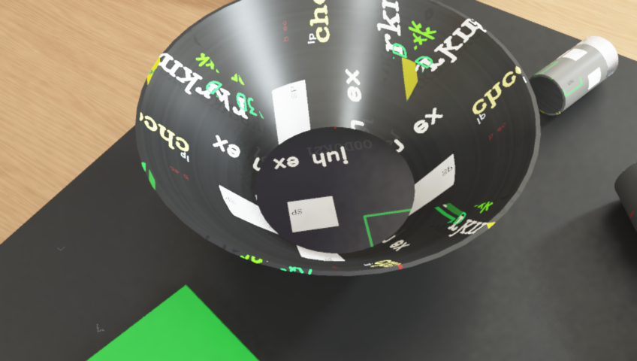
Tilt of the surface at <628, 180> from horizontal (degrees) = 67°
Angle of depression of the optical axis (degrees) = 52°
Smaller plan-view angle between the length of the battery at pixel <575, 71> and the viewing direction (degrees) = 50°
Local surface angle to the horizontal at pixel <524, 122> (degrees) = 58°
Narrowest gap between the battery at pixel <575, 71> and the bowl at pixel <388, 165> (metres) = 0.06 m
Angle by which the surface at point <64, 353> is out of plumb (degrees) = 90°
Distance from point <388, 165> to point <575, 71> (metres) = 0.12 m
